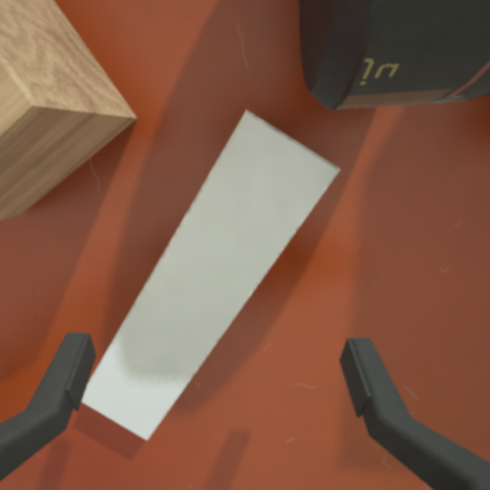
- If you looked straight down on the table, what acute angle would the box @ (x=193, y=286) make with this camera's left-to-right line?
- roughly 58°
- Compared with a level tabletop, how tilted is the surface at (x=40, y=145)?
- roughly 90°
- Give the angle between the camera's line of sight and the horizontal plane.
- roughly 73°
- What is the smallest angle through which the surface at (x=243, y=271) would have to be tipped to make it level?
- roughly 0°
